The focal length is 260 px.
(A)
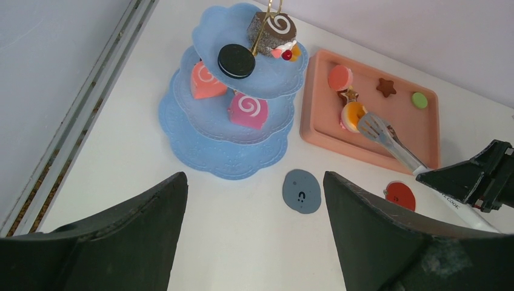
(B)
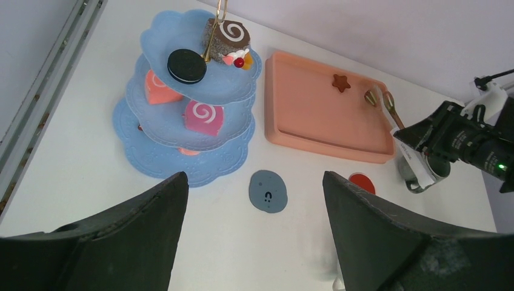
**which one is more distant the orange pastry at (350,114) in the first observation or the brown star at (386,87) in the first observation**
The brown star

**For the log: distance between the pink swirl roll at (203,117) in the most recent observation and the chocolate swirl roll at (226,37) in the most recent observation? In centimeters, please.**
Around 11.7 centimetres

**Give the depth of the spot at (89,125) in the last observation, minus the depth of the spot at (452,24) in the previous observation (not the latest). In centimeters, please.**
-13.9 centimetres

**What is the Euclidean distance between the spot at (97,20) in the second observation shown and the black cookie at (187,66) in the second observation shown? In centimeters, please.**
Around 36.3 centimetres

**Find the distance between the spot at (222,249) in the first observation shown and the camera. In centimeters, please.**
Around 44.9 centimetres

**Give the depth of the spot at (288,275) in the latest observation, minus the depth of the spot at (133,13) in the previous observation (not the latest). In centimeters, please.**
-10.3 centimetres

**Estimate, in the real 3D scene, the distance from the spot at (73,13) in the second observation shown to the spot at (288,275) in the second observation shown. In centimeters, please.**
Around 69.7 centimetres

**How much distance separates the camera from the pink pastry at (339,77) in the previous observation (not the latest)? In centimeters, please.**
Around 58.4 centimetres

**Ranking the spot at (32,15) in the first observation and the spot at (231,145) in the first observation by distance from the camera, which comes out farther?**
The spot at (231,145) in the first observation

